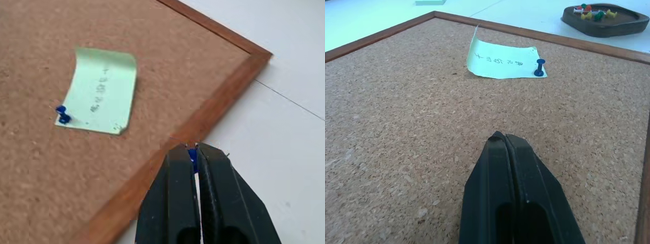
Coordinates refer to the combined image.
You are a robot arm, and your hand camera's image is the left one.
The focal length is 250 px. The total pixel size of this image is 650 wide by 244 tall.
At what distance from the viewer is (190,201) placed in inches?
2.57

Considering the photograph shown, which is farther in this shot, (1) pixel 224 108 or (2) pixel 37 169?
(1) pixel 224 108

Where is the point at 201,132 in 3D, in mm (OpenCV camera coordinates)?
(32, 9, 200)

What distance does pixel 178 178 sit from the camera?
73 millimetres

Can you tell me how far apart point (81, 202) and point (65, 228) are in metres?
0.017

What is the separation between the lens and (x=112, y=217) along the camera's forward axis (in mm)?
152

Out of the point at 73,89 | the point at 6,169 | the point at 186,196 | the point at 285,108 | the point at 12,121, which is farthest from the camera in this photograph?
the point at 285,108

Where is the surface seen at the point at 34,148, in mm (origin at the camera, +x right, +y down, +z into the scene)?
(-89, 19, 172)

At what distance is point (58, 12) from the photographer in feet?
0.866

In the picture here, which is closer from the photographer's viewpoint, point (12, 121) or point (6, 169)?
point (6, 169)

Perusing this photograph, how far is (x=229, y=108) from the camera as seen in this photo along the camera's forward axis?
22.5 centimetres

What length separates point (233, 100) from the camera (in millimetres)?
228

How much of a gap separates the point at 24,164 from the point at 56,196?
0.033 m

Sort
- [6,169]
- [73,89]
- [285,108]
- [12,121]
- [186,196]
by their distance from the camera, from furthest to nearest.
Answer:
1. [285,108]
2. [73,89]
3. [12,121]
4. [6,169]
5. [186,196]

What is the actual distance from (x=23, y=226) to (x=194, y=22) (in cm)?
26.5

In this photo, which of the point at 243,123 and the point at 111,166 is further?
the point at 243,123

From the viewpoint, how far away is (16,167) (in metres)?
0.162

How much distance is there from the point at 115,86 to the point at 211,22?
158mm

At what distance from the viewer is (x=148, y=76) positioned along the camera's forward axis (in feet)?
0.751

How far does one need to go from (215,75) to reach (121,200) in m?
0.151

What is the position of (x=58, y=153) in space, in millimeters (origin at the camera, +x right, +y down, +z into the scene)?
(-73, 22, 172)

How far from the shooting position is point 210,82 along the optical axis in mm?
237

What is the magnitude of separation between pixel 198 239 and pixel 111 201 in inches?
4.30
